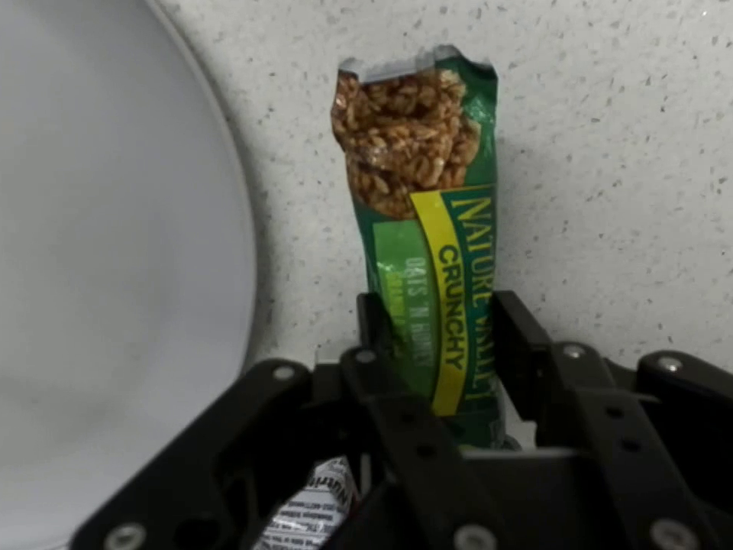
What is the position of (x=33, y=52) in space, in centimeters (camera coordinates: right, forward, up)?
(-11.1, 18.0, 7.4)

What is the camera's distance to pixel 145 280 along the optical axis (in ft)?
0.680

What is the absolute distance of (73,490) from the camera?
0.227 meters

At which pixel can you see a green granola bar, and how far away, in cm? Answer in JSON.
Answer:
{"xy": [427, 245], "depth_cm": 15.1}

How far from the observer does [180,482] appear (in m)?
0.087

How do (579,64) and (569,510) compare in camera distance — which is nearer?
(569,510)

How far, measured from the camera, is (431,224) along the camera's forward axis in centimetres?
15.0

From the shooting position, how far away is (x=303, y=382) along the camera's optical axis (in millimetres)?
120

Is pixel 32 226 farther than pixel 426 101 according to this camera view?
Yes

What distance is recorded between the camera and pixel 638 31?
0.654 ft

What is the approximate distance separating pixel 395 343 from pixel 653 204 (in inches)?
5.00

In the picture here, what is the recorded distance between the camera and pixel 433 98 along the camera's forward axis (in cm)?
14.2

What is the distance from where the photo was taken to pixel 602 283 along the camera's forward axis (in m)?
0.229

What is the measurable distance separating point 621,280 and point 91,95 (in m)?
0.210

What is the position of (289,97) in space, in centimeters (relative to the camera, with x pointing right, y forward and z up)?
(-2.8, 19.5, 6.3)

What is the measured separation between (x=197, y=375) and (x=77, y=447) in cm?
6.2

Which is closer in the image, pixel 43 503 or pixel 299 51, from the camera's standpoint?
pixel 299 51

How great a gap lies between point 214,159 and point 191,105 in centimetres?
1.9
